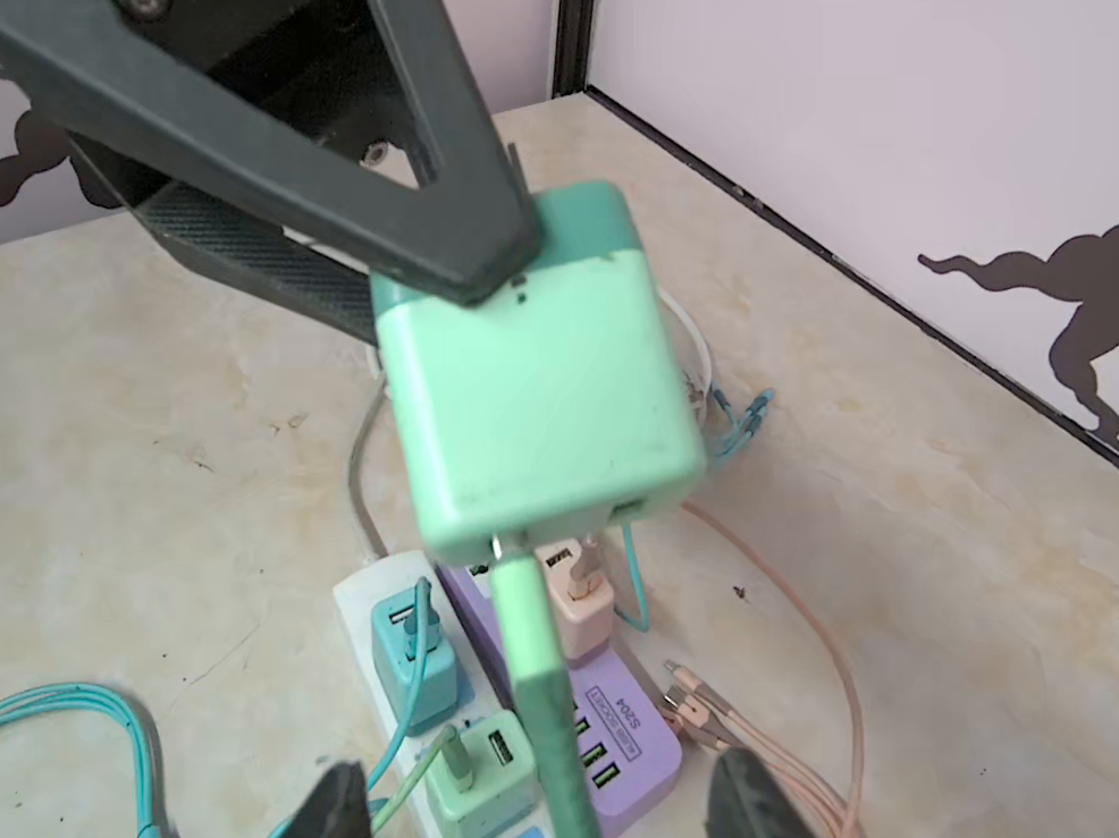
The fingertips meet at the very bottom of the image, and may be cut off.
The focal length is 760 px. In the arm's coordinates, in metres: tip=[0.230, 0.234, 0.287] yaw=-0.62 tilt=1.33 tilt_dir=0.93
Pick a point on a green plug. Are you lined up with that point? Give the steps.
Green plug: pixel (541, 371)
Going straight down, the gripper lands at: (525, 812)
Offset right in the picture ≈ 0.000 m
Offset up in the picture ≈ 0.040 m
Picture right, in the arm's axes = (cos(yaw), sin(yaw)) = (cos(-0.62), sin(-0.62)) = (0.814, -0.581)
Picture up, in the arm's axes = (-sin(yaw), cos(yaw)) = (0.581, 0.814)
Move = offset right * picture right + offset up * picture up = 0.000 * (0.814, -0.581) + 0.040 * (0.581, 0.814) = (0.023, 0.033) m
New position = tip + move = (0.230, 0.234) + (0.023, 0.033) = (0.253, 0.267) m
Length of the move = sqrt(0.023^2 + 0.033^2) = 0.040 m
Lined up (within 0.02 m)? 0.040 >= 0.02, so no
